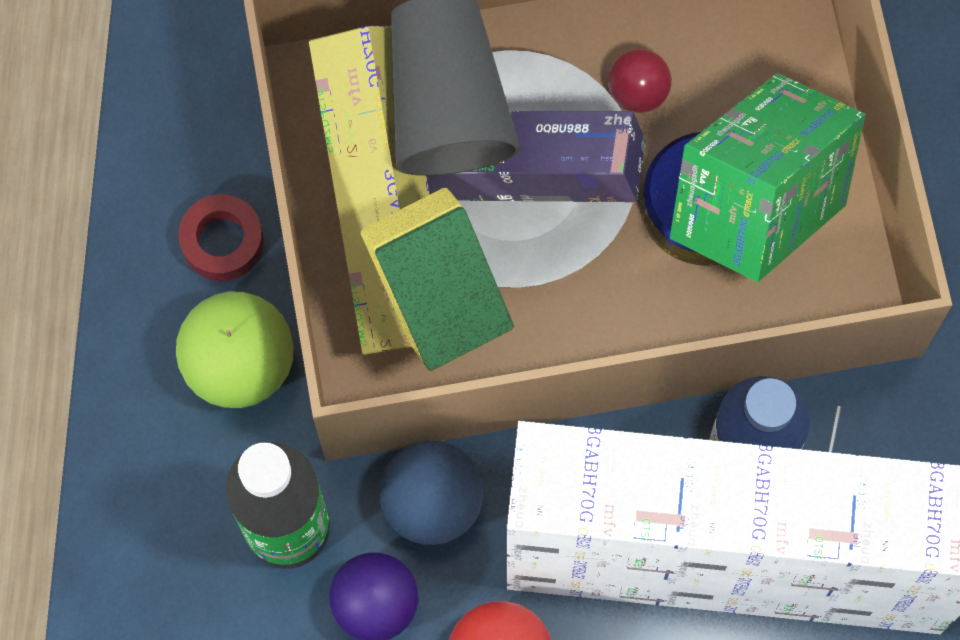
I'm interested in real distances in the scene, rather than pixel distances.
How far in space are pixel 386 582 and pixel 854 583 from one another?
0.965 ft

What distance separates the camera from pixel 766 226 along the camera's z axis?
62.92 inches

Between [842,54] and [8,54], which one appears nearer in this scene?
[842,54]

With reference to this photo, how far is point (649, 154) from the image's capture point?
1763 mm

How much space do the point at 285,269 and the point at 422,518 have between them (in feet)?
0.70

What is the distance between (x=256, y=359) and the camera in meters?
1.66

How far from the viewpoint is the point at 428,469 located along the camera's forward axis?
1640 millimetres

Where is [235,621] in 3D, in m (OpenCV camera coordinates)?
(-0.158, 0.194, 1.681)

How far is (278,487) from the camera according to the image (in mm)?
1528

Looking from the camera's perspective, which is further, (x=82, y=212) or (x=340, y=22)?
(x=82, y=212)

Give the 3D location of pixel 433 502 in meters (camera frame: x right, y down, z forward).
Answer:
(-0.029, 0.114, 1.636)

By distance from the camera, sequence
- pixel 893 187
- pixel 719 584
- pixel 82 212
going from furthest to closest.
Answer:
pixel 82 212
pixel 893 187
pixel 719 584

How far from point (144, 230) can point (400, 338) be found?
0.703ft

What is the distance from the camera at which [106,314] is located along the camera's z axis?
5.703 feet

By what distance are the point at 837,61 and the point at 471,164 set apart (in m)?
0.28

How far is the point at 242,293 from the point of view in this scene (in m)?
1.69

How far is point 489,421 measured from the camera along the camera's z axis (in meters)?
1.68

